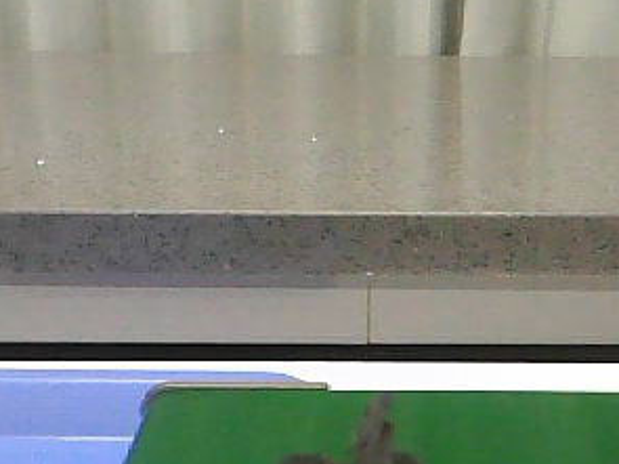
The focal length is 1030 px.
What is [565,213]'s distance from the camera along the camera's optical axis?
1.971 feet

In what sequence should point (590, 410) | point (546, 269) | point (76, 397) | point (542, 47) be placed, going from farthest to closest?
point (542, 47)
point (546, 269)
point (76, 397)
point (590, 410)

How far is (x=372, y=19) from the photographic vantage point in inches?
47.98

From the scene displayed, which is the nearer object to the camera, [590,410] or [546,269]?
[590,410]

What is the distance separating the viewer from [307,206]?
2.015ft

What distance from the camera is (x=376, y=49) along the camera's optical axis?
4.036 ft

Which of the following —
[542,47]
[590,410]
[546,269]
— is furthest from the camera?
[542,47]

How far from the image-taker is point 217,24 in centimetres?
123.1

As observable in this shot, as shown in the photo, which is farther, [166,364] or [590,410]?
[166,364]

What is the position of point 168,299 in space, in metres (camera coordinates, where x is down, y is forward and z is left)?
(0.041, 0.629, 0.086)

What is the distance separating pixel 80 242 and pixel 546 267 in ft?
0.91

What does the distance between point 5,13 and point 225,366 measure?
2.418 feet

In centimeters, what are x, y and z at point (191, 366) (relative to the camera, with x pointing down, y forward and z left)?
(8.2, 62.9, 7.2)

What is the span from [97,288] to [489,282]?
23.7 cm

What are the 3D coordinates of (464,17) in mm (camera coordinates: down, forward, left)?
(-250, 1216, -182)

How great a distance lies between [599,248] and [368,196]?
14.3 cm

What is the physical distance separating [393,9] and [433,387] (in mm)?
711

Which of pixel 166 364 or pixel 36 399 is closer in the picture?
pixel 36 399

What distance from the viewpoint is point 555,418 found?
41.5 centimetres

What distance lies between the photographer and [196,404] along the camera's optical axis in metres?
0.43

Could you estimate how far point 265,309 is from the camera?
63.1 cm

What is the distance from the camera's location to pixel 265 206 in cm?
61.5

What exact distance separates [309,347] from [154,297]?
10.0 centimetres
